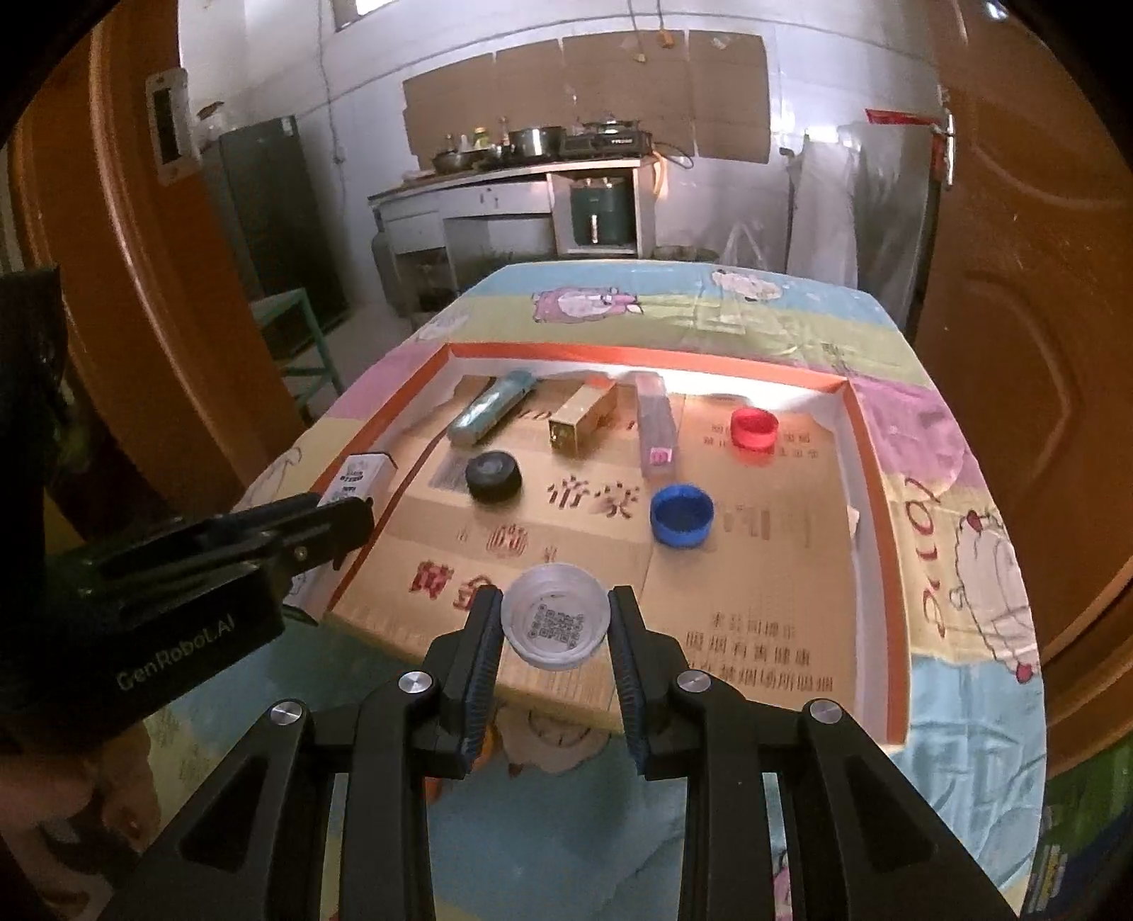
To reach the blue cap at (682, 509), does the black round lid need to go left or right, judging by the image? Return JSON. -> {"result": "right"}
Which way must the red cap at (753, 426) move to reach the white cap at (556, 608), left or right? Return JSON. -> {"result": "left"}
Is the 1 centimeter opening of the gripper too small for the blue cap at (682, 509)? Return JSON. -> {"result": true}
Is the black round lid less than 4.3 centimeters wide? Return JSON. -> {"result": true}
